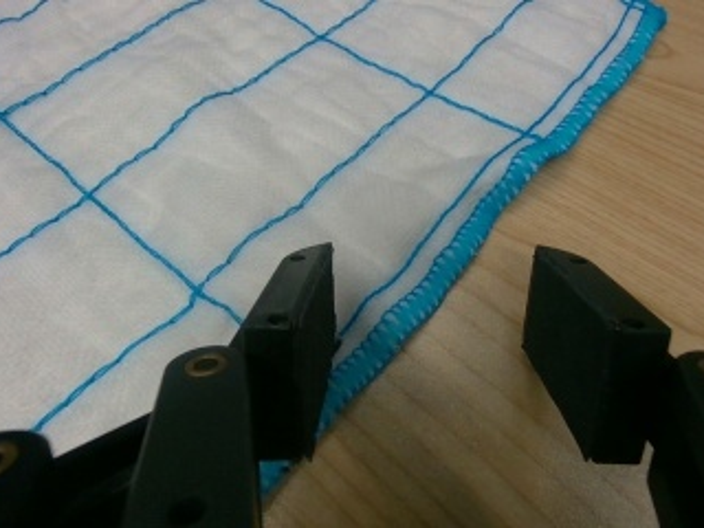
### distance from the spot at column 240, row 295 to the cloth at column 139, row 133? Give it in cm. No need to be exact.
7

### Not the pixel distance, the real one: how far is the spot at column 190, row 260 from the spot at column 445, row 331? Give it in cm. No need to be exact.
7

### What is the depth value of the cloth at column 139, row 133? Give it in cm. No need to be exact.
15

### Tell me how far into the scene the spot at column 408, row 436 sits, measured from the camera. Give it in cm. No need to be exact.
10

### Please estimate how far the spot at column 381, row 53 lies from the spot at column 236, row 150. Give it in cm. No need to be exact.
6

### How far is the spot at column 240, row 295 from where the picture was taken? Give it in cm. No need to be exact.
12

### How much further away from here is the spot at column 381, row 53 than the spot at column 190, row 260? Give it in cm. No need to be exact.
4

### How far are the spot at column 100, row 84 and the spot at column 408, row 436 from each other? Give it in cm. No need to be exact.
15

